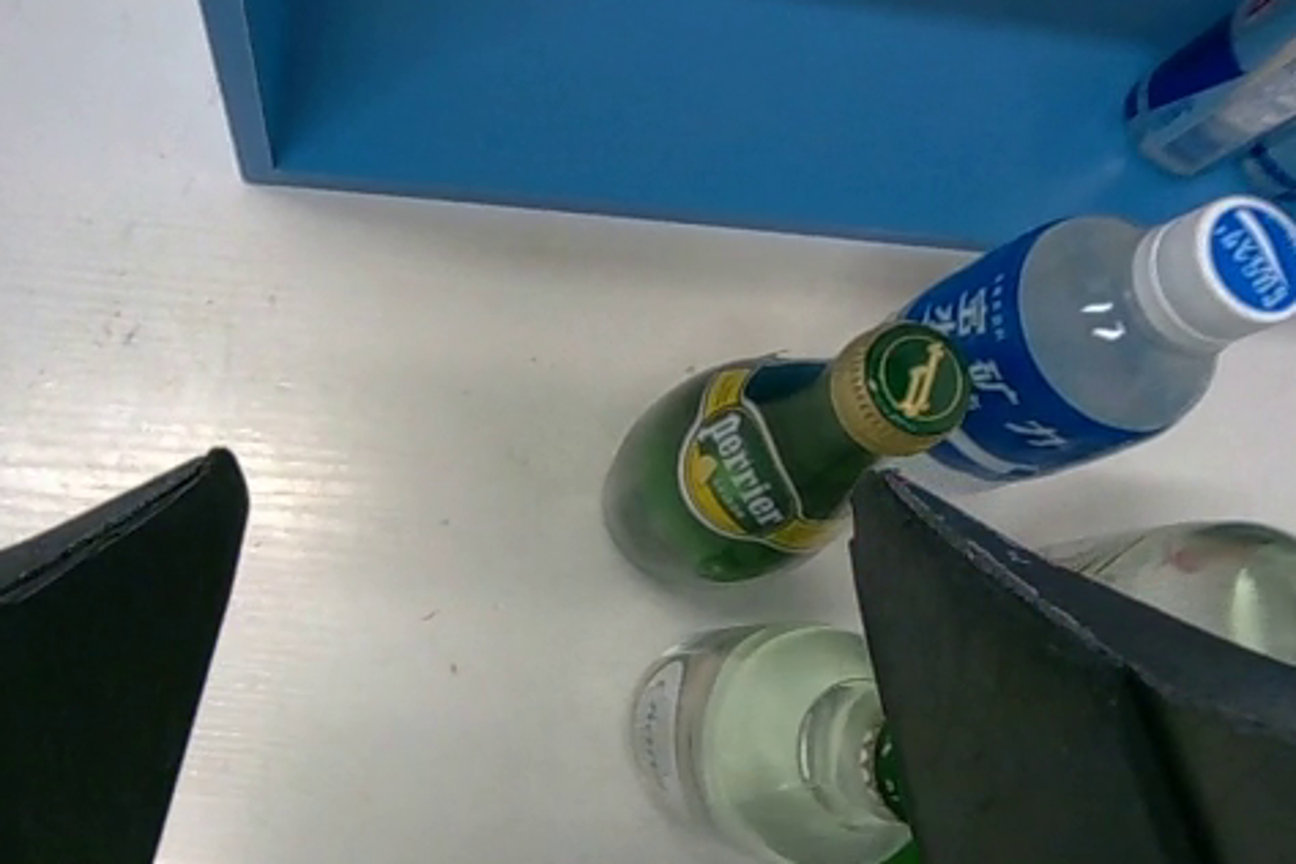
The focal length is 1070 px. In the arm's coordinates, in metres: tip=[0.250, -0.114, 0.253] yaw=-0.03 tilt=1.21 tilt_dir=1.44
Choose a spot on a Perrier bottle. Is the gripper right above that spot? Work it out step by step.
Perrier bottle: at (769, 466)
Spot straight below the gripper: (402, 620)
Offset right in the image: about 0.079 m
Offset up in the image: about 0.030 m
Image right, in the arm's axes = (cos(yaw), sin(yaw)) = (cos(-0.03), sin(-0.03)) = (1.000, -0.030)
Image up, in the arm's axes = (-sin(yaw), cos(yaw)) = (0.030, 1.000)
Move = offset right * image right + offset up * image up = 0.079 * (1.000, -0.030) + 0.030 * (0.030, 1.000) = (0.080, 0.028) m
New position = tip + move = (0.250, -0.114) + (0.080, 0.028) = (0.330, -0.086) m
Length of the move = sqrt(0.080^2 + 0.028^2) = 0.085 m
Lined up (within 0.02 m)? 0.085 >= 0.02, so no
